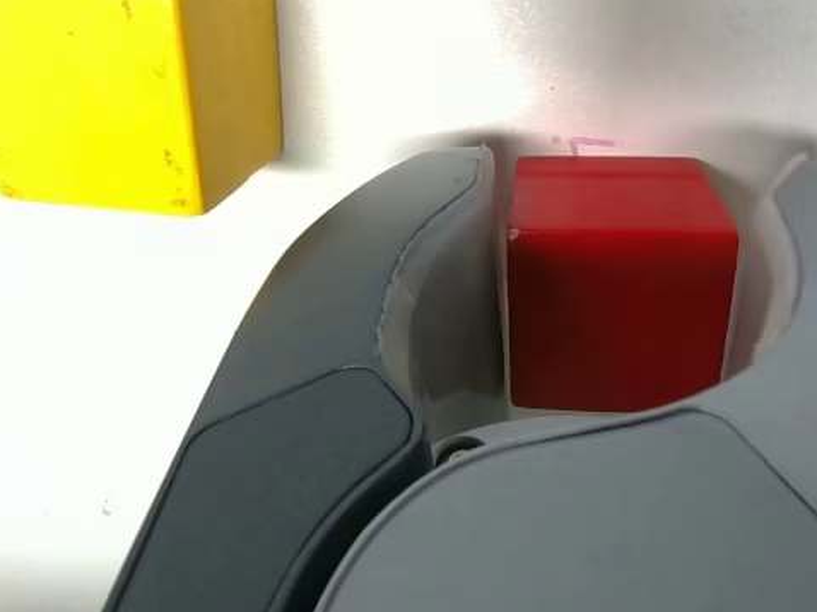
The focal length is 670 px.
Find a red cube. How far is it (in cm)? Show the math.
Location: (623, 284)
Edge pixels: (506, 283), (734, 283)
Size in pixels = 734 - 506 = 228 px
True size ≈ 3.9 cm
Depth = focal length × true size / size in pixels = 670 × 3.9 / 228 = 11.5 cm
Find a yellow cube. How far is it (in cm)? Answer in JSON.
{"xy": [115, 86], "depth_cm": 11.3}
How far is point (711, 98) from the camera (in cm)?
14.3
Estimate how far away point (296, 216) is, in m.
0.164
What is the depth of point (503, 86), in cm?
14.6
